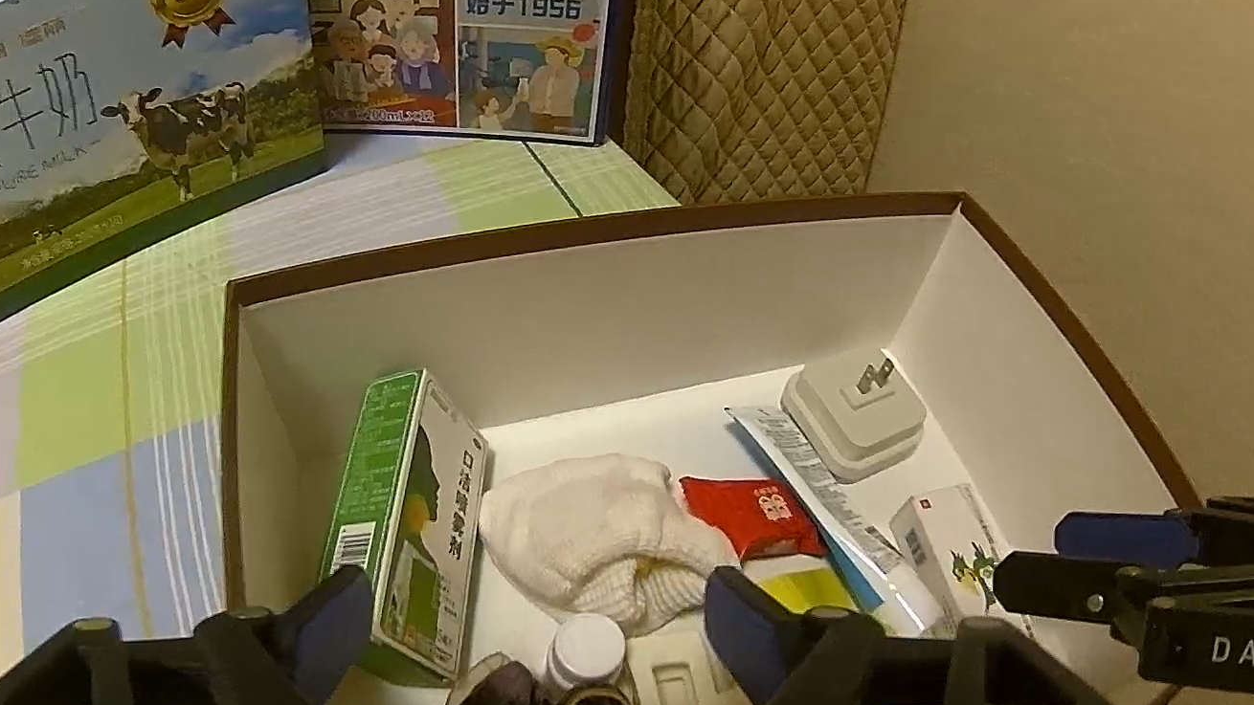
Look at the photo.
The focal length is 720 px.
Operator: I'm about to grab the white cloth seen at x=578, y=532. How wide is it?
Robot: About 71 mm across.
